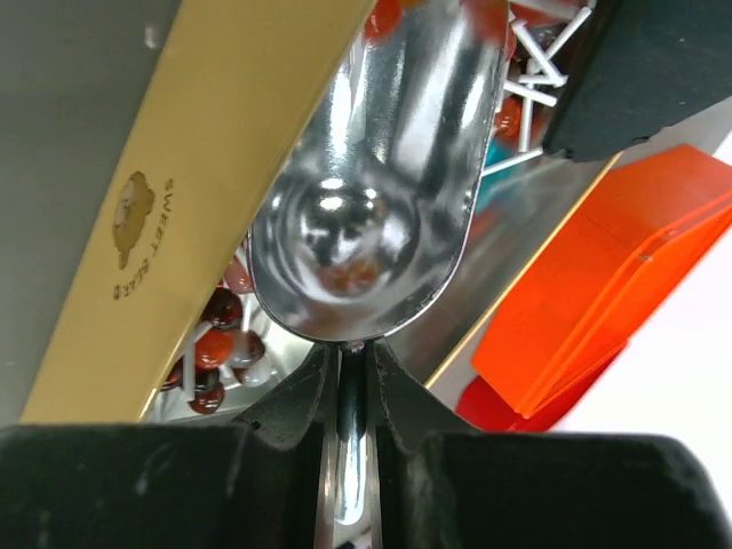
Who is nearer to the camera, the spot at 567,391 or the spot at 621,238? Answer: The spot at 621,238.
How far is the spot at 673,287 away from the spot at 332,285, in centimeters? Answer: 39.9 cm.
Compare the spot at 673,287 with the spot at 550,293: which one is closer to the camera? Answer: The spot at 550,293.
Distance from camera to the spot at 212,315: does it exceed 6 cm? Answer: Yes.
